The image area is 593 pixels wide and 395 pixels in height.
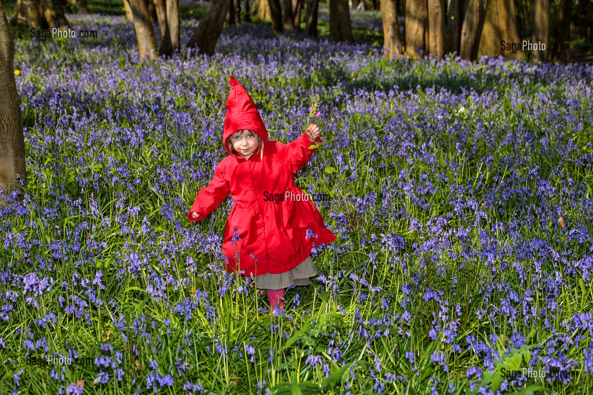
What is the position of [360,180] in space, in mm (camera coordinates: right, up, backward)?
(594, 157, -4551)

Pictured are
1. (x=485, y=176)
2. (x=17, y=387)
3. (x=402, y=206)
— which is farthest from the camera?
(x=485, y=176)

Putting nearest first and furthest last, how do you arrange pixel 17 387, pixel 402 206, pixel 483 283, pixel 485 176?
pixel 17 387
pixel 483 283
pixel 402 206
pixel 485 176

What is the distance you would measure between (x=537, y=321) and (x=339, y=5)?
12658 millimetres

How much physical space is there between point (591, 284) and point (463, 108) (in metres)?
3.79

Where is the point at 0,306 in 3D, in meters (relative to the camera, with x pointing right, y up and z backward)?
(-1.71, -0.63, -2.84)

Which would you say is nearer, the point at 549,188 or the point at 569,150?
the point at 549,188

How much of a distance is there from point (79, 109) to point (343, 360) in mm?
4692

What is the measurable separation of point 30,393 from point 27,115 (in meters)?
4.24

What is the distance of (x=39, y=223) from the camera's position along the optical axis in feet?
11.8

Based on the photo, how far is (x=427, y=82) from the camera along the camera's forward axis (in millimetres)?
7672

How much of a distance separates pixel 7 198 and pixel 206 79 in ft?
12.9

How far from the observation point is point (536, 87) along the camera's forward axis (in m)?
7.64

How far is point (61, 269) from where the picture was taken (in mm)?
3186

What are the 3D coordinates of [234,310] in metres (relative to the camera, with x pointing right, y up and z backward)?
(-0.39, -0.72, -3.12)

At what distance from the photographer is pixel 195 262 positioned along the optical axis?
3.33m

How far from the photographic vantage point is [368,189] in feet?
14.8

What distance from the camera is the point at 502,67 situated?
9086 millimetres

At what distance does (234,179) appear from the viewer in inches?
130

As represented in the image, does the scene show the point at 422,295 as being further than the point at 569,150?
No

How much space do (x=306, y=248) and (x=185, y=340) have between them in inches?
41.5

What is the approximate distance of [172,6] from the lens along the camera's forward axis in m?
9.30

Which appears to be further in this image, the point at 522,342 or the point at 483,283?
the point at 483,283
